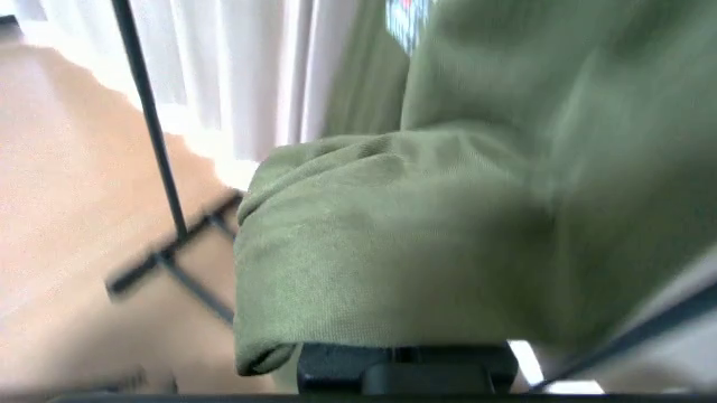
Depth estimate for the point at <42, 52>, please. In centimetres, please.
124.3 centimetres.

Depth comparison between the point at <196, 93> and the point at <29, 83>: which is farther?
The point at <29, 83>.

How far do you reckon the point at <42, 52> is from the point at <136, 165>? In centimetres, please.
67.0 centimetres.

